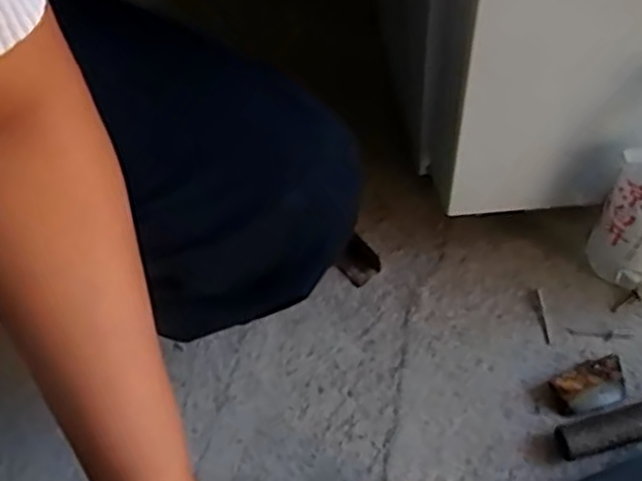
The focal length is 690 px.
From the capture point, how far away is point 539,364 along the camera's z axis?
21.96 inches

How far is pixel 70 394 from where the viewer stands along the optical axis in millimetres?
337

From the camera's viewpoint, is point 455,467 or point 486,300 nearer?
point 455,467

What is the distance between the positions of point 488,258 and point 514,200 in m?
0.067

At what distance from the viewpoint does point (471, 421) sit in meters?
0.540

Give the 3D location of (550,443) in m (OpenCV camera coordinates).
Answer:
(0.176, 0.156, 0.524)

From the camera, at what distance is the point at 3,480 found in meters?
0.547

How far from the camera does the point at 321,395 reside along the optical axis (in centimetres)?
56.5

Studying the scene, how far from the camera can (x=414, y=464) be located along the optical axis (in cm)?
52.9

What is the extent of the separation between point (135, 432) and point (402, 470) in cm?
25.3

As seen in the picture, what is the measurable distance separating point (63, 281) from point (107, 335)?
0.111ft

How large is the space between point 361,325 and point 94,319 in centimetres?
29.5

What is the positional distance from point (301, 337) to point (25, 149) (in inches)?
13.04

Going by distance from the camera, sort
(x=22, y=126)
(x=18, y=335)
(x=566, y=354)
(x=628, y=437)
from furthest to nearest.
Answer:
(x=566, y=354)
(x=628, y=437)
(x=18, y=335)
(x=22, y=126)

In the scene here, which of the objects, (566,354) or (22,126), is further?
(566,354)

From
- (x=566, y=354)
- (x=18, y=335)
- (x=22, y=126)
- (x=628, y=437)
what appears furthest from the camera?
(x=566, y=354)

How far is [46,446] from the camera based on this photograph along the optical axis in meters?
0.559

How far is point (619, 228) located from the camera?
1.728 feet

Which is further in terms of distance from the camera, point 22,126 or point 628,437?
point 628,437

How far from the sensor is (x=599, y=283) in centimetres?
58.9

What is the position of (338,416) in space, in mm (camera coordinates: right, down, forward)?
(14, 142, 557)

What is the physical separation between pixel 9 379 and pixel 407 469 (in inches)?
13.28

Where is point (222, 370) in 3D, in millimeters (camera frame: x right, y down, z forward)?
(-81, 108, 583)
